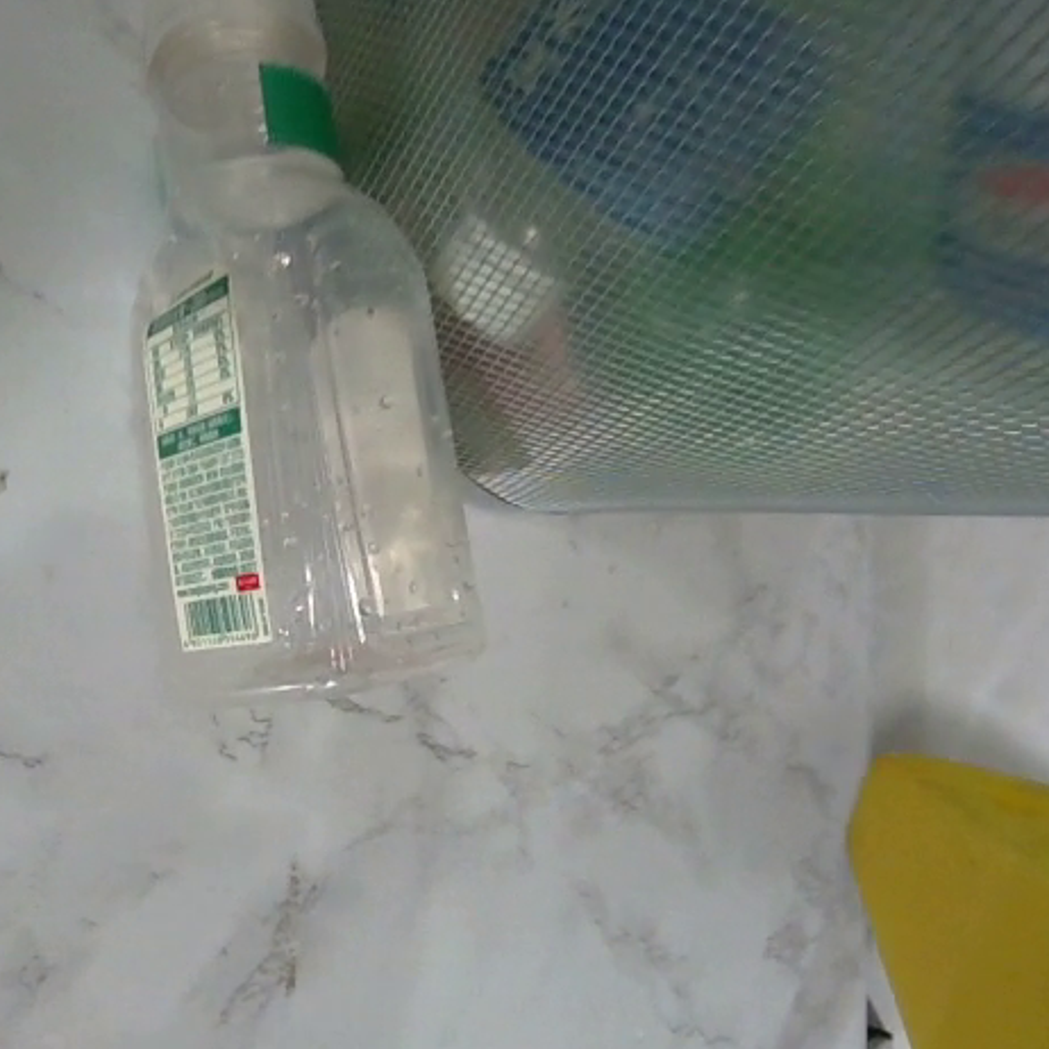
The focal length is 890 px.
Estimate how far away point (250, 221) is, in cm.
18.1
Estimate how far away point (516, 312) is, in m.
0.20
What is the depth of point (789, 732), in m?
0.51
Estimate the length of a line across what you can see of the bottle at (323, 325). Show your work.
Actual span ≈ 6.3 cm
Endpoints: (142, 354), (429, 309)
Span in pixels = √((429 - 142)² + (354 - 309)²) = 291 px
